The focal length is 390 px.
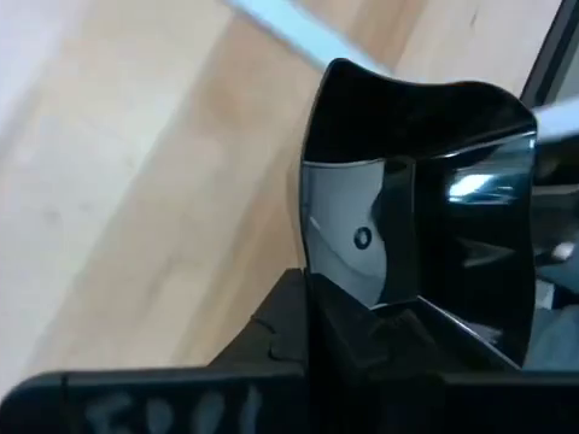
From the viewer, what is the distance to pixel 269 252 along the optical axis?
165 millimetres

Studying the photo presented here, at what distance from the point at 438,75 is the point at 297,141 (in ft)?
0.258

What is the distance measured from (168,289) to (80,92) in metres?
0.082

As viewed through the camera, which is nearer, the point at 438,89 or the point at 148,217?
the point at 438,89

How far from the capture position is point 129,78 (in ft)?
0.486

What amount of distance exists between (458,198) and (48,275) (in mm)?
148

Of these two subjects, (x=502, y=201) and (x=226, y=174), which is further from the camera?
(x=226, y=174)

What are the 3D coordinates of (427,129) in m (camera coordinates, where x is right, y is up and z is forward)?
(0.046, 0.029, 0.131)

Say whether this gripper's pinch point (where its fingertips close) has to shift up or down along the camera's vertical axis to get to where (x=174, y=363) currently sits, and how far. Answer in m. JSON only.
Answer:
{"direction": "down", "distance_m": 0.038}

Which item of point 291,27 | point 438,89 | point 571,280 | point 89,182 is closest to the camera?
point 438,89

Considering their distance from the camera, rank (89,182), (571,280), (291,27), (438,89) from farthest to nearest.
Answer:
(571,280) → (291,27) → (89,182) → (438,89)

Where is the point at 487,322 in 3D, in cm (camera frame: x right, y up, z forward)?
(6.5, -3.5, 13.1)

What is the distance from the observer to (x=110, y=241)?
0.145 metres

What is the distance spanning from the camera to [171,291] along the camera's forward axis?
0.152 m

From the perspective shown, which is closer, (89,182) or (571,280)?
(89,182)

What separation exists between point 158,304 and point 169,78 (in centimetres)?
8.9

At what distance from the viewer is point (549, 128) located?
0.142 m

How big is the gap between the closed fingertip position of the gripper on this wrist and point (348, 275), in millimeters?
23

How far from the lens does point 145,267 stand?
14.9 cm

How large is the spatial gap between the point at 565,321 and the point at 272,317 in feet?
2.099

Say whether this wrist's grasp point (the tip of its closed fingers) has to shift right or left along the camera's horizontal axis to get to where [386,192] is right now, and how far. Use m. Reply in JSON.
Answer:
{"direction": "right", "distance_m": 0.027}

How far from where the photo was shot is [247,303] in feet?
0.530

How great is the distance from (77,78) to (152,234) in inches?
2.53

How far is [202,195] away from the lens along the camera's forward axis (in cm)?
15.6

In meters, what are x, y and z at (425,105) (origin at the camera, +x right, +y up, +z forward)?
(0.043, 0.035, 0.126)

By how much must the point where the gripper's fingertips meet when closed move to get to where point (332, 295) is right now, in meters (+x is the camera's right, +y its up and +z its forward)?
(0.004, 0.002, -0.022)

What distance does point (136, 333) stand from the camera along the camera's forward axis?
5.80 inches
